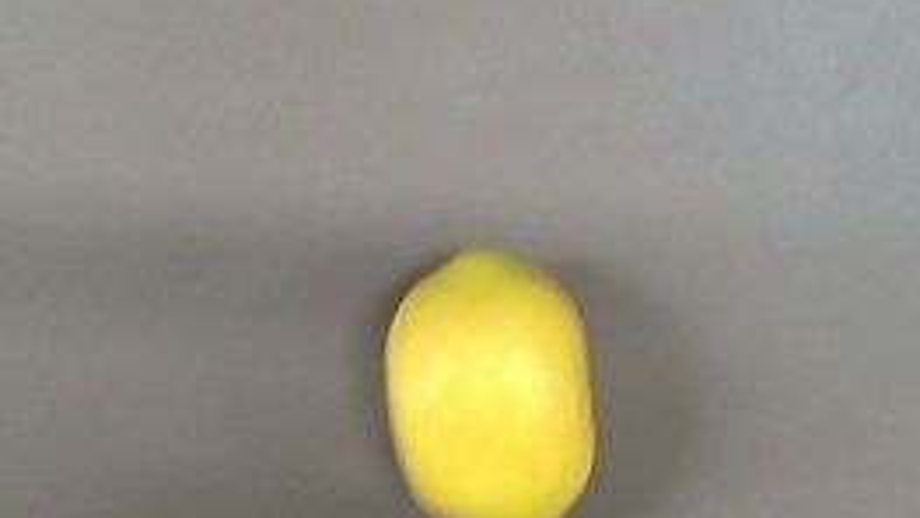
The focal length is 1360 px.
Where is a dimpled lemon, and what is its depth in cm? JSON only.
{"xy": [491, 418], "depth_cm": 37.3}
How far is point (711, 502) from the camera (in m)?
0.426
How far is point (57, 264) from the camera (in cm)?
44.0
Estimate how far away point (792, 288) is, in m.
0.411
